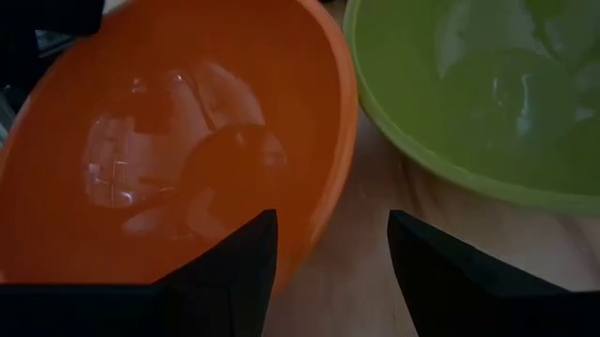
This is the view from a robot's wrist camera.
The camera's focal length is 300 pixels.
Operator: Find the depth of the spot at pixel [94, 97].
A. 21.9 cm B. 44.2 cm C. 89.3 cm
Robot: A. 21.9 cm
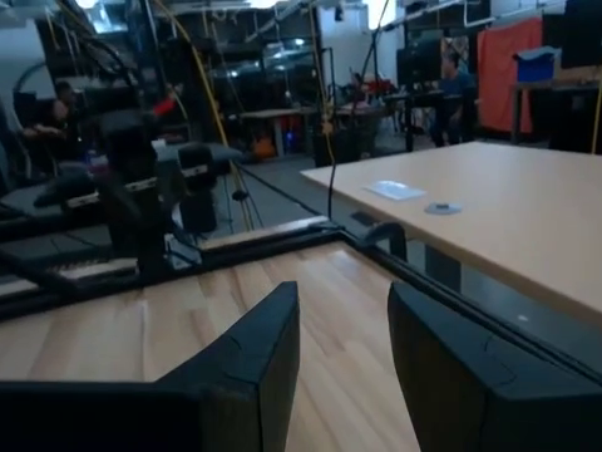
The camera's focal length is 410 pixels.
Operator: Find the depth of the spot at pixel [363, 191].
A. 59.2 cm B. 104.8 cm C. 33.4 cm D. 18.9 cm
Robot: B. 104.8 cm
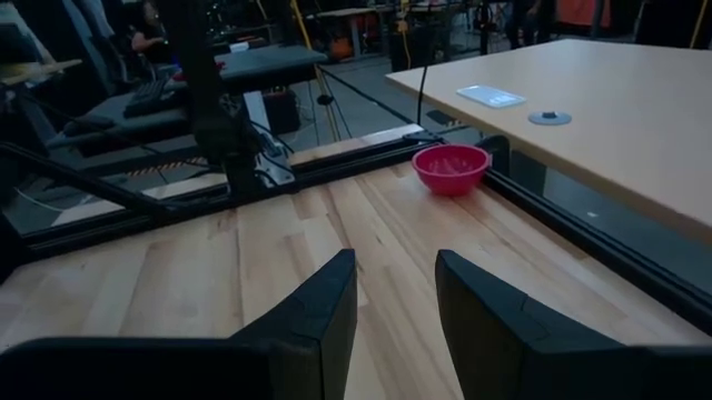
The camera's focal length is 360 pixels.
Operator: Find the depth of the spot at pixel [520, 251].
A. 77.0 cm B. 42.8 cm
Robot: B. 42.8 cm
